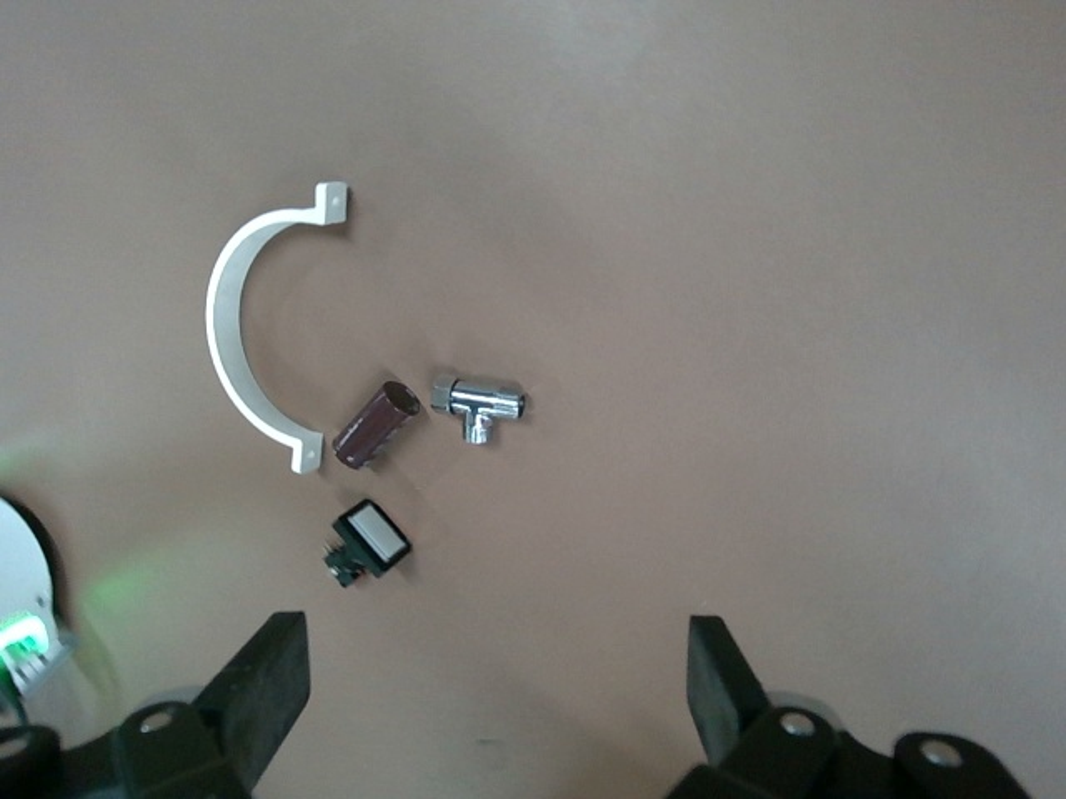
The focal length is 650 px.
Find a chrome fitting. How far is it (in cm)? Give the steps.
Location: (483, 403)
Endpoints: (471, 441), (480, 384)
Span in pixels = √((480 - 471)² + (441 - 384)²) = 58 px
Real span ≈ 3.7 cm
Distance = focal length · real span / span in pixels = 650 · 3.7 / 58 = 41.5 cm
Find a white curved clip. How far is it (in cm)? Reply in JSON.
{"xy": [242, 248], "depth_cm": 43.7}
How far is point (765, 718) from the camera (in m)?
0.108
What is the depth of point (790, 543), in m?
0.384
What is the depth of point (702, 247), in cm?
36.5
